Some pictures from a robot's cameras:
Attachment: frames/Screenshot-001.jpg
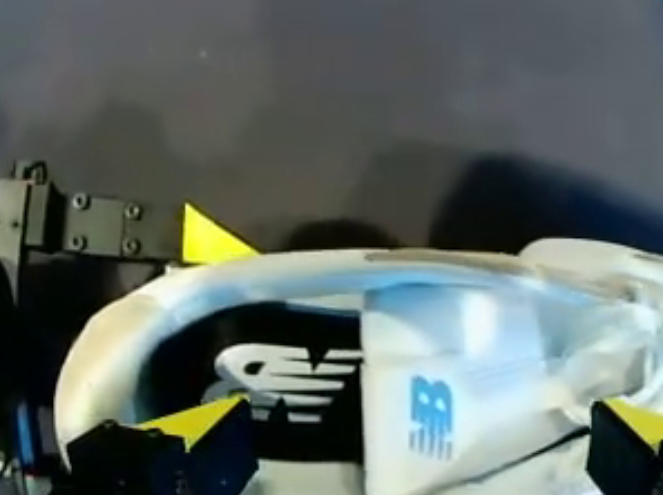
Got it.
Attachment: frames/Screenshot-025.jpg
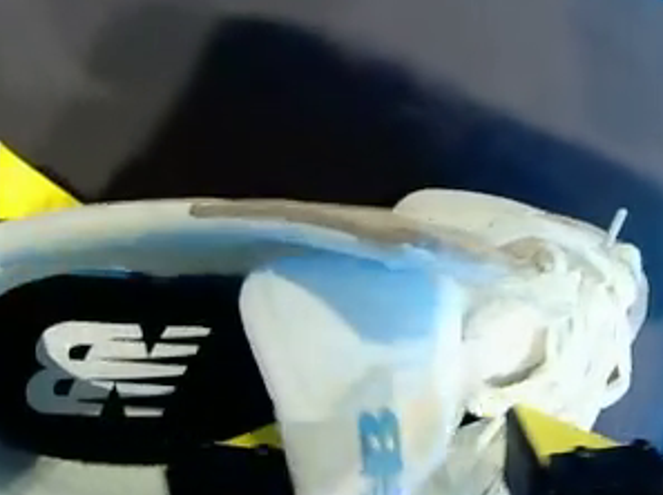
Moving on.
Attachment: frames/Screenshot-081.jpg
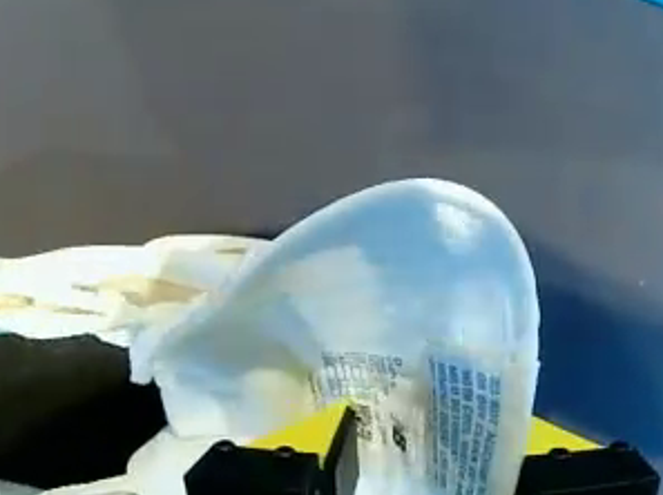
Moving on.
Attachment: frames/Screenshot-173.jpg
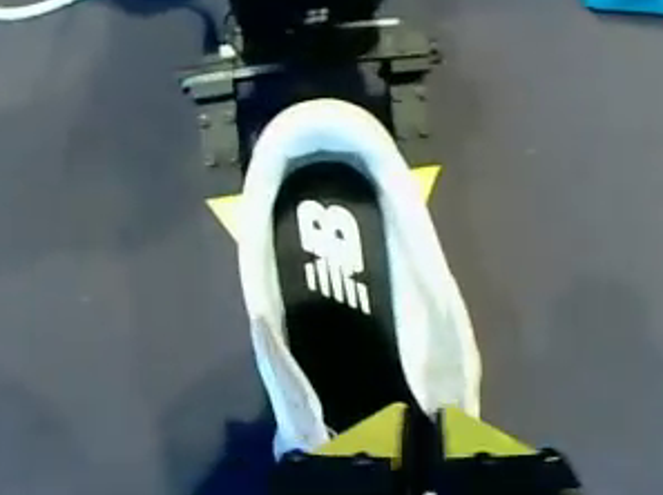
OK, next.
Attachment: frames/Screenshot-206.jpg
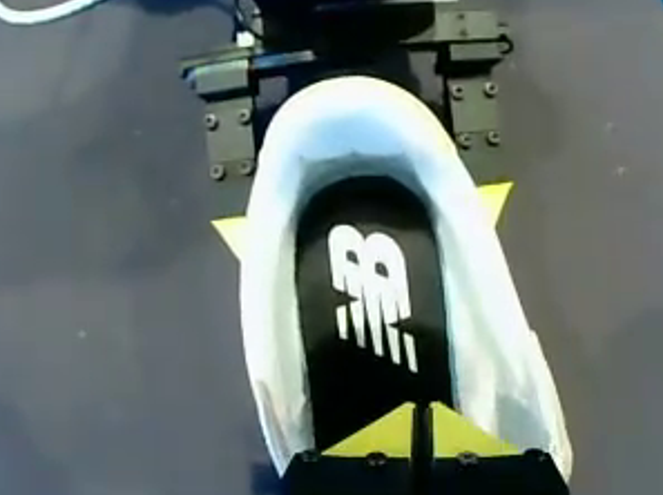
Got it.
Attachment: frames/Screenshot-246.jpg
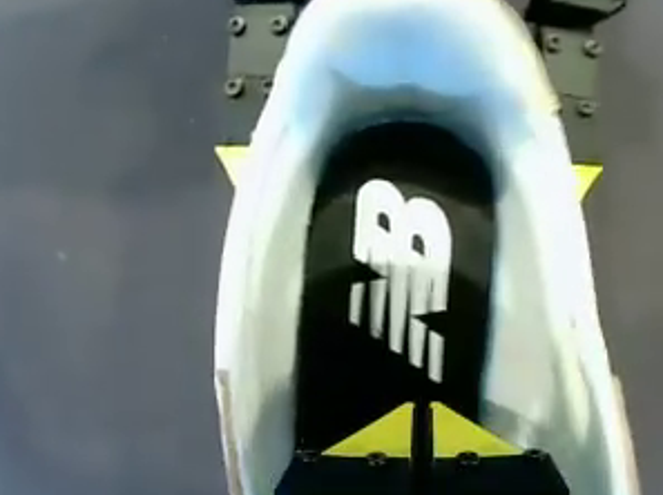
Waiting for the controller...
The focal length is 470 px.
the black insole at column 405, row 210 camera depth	14.0cm
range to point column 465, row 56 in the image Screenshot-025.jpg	21.2cm
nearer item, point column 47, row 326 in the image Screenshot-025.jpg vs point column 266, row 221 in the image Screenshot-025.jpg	point column 266, row 221 in the image Screenshot-025.jpg
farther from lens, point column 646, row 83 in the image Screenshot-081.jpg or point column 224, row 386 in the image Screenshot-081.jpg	point column 646, row 83 in the image Screenshot-081.jpg
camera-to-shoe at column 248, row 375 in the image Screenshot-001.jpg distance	16.5cm
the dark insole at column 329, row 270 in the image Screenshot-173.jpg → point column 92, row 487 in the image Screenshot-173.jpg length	22.2cm
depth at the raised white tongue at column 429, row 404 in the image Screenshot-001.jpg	12.1cm
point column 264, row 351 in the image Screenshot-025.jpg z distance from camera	9.0cm
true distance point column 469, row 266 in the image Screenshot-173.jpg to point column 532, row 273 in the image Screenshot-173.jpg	4.3cm
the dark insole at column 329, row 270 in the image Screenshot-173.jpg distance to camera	23.8cm
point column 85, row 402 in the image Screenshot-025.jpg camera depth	12.3cm
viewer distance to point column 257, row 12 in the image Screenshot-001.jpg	22.0cm
